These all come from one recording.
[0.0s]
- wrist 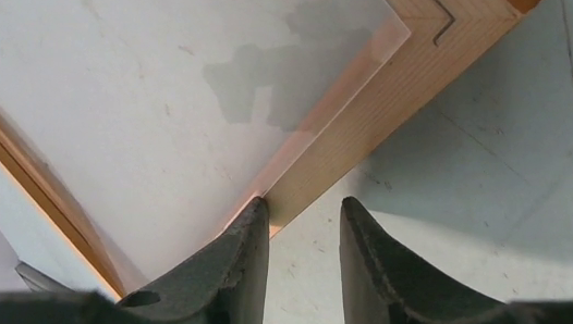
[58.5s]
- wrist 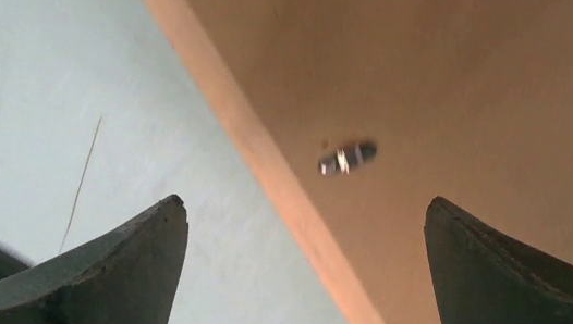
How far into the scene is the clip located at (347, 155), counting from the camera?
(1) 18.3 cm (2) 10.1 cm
1
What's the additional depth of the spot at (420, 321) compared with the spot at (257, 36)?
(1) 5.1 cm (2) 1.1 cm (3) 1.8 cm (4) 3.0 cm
1
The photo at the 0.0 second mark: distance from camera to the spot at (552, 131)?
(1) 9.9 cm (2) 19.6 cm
1
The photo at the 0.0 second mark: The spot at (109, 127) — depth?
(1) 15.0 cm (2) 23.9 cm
2
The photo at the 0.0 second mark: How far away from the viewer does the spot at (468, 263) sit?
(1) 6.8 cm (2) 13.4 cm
2
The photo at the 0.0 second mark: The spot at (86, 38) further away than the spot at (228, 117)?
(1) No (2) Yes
2
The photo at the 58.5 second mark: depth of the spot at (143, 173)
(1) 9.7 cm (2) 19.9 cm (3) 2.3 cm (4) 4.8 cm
2
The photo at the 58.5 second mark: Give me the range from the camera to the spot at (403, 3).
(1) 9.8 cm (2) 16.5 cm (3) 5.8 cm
2
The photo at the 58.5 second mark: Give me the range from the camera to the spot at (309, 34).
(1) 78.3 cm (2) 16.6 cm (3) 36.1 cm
2
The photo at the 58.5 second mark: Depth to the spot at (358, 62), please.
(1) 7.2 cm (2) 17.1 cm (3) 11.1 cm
2
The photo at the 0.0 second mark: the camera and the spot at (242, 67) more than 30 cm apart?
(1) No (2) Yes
1
